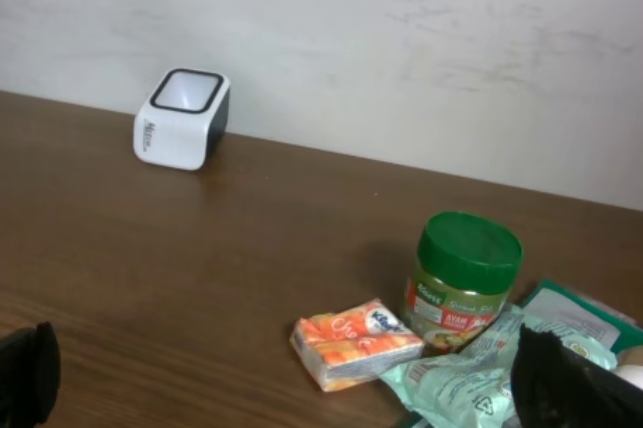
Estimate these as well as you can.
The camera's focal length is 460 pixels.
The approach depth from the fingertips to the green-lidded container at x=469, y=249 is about 7 inches.
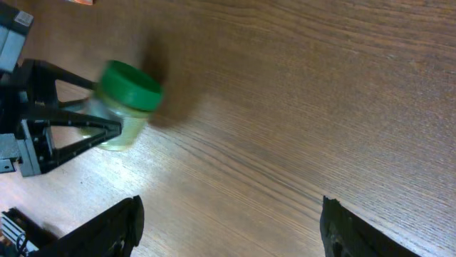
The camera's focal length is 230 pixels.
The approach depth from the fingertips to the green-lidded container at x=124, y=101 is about 6 inches.
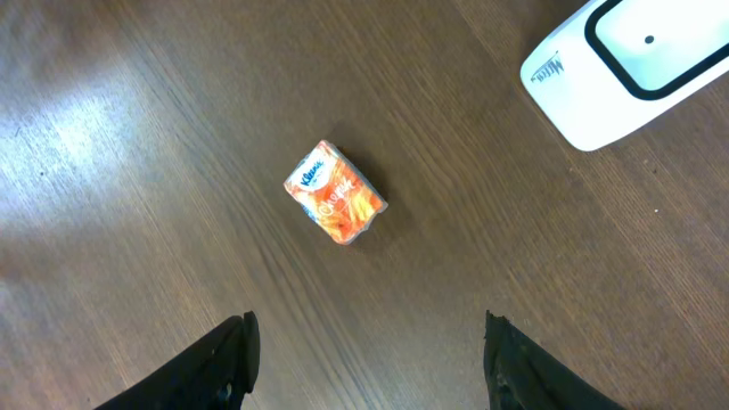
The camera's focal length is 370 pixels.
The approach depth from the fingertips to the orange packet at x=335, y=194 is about 8 inches.
